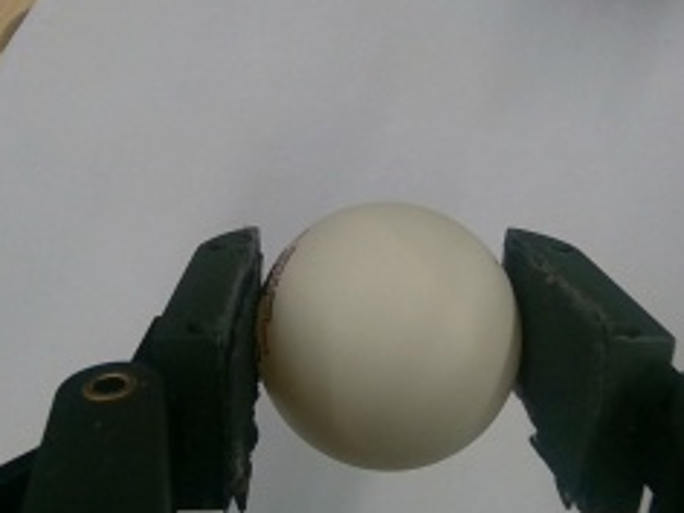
**Question:** Say which is more distant from the camera: point [71, 433] or point [488, 76].
**Answer:** point [488, 76]

**Question:** Calculate the distance from point [299, 195] to point [181, 198]. Answer in mm. Number only.
**Answer:** 65

**Question:** Tell me which of point [305, 352] and point [181, 198] is more distant from the lens.
**Answer:** point [181, 198]

